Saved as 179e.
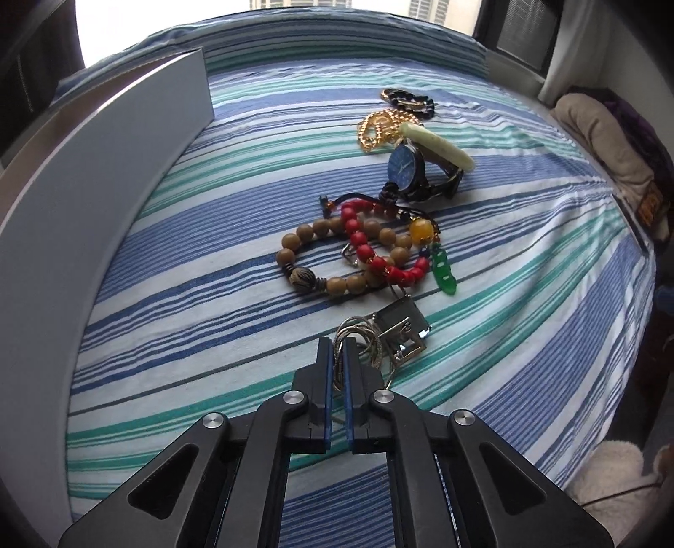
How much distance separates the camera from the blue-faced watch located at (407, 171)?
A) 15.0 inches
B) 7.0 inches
B
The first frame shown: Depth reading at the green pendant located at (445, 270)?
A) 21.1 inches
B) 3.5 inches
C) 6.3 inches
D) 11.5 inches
C
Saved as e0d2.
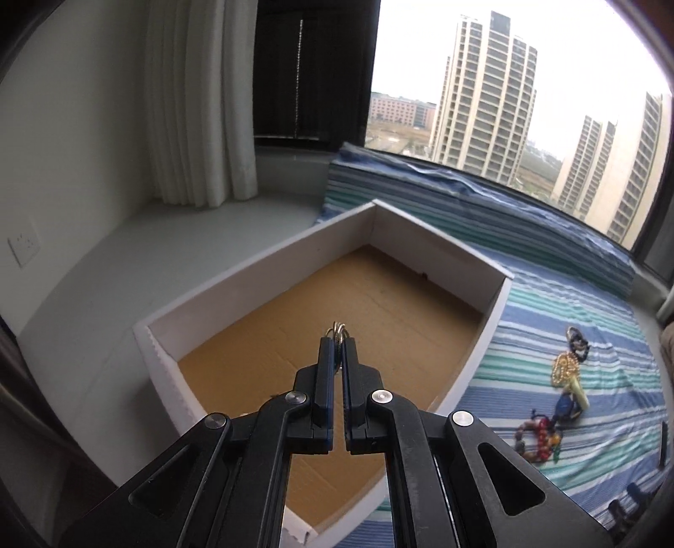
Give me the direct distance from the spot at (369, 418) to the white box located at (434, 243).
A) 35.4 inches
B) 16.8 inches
B
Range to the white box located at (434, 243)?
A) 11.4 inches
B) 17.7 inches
B
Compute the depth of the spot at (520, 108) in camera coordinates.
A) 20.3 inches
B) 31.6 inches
A
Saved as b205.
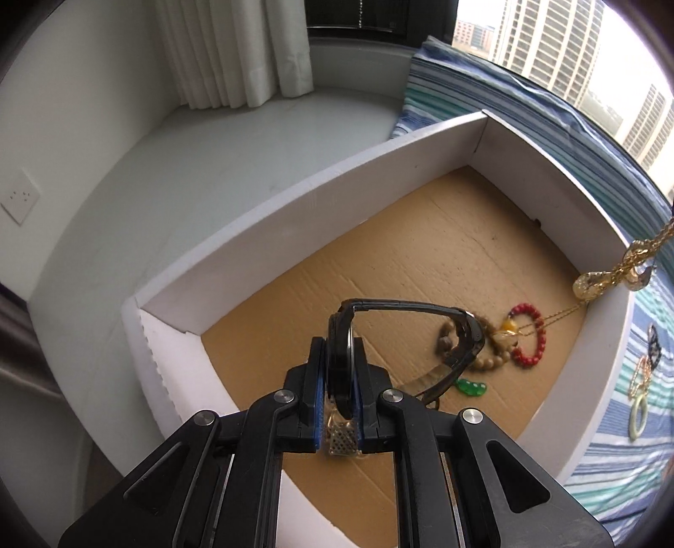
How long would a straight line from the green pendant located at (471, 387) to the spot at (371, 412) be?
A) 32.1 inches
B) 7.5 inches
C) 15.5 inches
B
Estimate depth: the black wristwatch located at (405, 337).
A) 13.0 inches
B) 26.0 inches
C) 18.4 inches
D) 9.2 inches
D
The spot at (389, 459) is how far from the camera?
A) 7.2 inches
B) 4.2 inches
A
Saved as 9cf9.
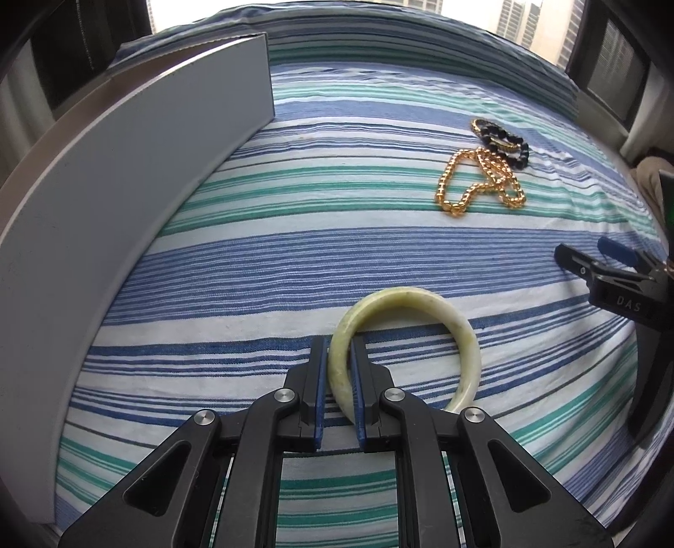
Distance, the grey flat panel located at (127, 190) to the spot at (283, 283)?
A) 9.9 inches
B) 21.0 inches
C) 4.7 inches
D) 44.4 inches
C
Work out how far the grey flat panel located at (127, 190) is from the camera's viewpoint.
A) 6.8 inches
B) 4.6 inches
B
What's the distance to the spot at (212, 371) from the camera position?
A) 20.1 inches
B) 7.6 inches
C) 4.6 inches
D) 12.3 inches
C
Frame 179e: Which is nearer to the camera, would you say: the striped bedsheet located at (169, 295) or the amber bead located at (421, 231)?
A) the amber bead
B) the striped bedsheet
B
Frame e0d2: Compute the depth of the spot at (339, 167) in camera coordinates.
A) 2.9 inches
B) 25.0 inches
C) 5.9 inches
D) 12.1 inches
B
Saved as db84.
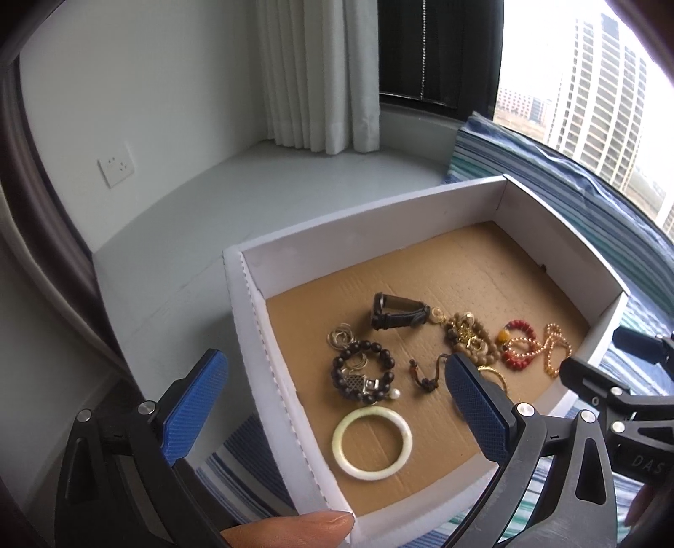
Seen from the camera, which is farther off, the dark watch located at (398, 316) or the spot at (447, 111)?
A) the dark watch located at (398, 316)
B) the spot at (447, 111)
B
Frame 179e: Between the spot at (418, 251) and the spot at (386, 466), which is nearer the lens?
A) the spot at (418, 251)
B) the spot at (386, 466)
B
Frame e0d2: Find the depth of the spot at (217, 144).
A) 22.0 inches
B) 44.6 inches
A
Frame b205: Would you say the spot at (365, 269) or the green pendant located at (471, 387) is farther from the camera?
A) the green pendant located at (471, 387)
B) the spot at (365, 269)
B
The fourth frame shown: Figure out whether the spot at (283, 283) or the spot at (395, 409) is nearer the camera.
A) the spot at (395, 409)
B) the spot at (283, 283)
A
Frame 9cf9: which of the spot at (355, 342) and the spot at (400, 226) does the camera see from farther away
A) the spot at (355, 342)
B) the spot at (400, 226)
B
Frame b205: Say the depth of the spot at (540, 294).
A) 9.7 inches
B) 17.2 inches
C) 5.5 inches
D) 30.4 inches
A
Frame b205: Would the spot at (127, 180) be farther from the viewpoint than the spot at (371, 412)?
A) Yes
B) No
A
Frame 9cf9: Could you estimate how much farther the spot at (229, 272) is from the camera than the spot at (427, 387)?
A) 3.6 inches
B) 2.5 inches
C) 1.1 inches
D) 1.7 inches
C
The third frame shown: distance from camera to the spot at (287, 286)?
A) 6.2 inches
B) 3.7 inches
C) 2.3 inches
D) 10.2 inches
D
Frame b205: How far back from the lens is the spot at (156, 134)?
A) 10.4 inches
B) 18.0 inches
B
